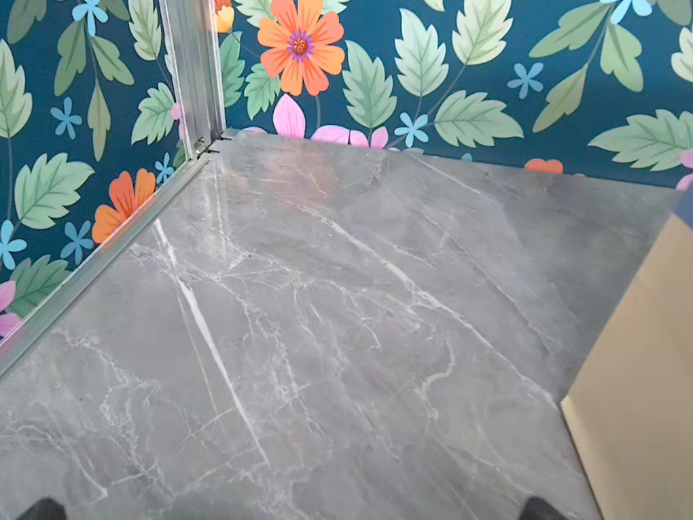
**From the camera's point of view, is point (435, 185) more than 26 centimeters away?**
Yep

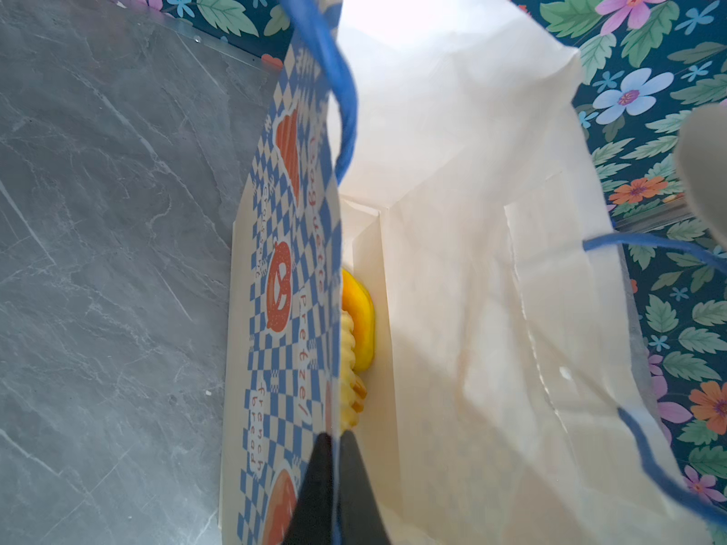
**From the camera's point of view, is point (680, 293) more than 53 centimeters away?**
Yep

